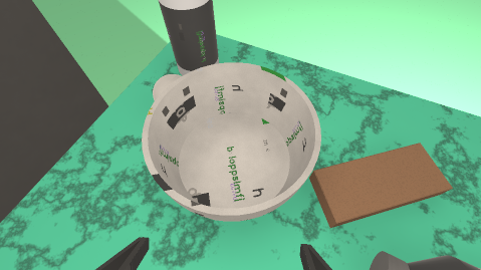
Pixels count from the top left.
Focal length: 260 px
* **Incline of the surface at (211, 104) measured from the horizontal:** 74 degrees
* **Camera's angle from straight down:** 31 degrees
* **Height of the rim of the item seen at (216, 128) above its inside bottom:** 55 mm
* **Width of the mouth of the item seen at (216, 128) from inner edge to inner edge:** 123 mm
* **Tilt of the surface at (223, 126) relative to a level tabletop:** 0 degrees
